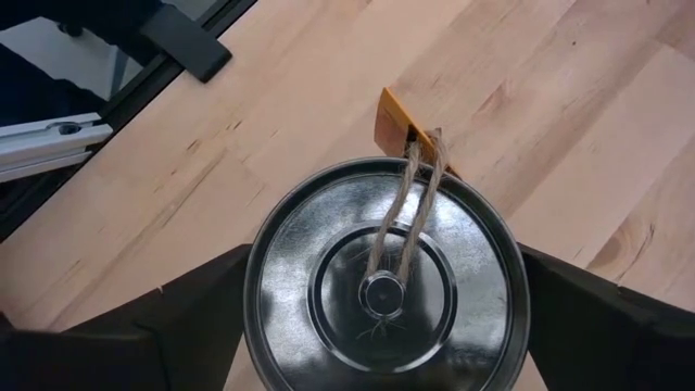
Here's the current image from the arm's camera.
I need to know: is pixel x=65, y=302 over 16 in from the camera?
no
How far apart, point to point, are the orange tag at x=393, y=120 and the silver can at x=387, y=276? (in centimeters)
6 cm
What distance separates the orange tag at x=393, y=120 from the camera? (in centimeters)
12 cm
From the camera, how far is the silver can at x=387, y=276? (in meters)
0.09 m
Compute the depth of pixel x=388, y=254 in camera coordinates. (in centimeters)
10 cm
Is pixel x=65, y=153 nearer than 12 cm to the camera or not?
no
